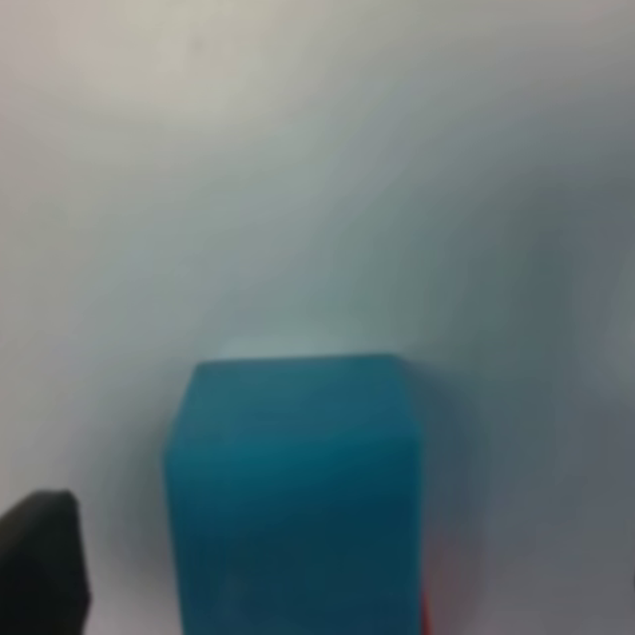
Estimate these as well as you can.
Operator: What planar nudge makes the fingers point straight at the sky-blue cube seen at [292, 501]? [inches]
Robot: 0.3 in to the left, 0.1 in up
